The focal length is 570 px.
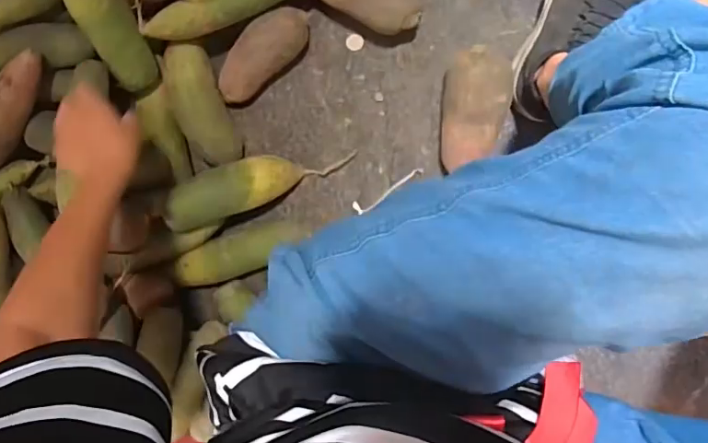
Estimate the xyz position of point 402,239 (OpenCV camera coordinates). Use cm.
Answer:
(2.7, 1.0, 31.3)

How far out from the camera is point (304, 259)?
37.7 cm

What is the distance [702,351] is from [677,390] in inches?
2.76

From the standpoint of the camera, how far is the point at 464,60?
566mm

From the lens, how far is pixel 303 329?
0.352 m

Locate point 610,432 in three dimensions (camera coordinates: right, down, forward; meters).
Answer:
(0.212, 0.170, 0.411)

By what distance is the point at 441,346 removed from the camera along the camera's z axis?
297 mm

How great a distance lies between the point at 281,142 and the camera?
2.294 ft

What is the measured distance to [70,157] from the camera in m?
0.498

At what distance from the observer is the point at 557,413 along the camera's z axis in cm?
31.9

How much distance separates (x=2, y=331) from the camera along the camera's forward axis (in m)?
0.284

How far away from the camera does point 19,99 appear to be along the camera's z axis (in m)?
0.565

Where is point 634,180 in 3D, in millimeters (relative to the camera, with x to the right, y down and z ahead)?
(111, -20, 208)
